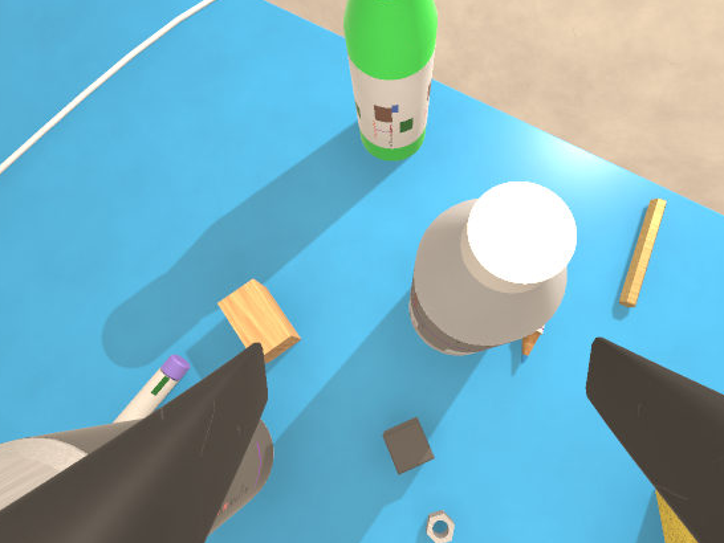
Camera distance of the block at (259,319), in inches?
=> Approx. 8.7 inches
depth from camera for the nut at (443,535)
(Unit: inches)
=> Approx. 8.1 inches
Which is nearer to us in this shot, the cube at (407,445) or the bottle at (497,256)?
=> The bottle
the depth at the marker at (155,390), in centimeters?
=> Approx. 22.9 centimeters
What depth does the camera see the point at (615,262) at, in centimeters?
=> Approx. 23.6 centimeters
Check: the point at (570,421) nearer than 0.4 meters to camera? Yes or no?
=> Yes
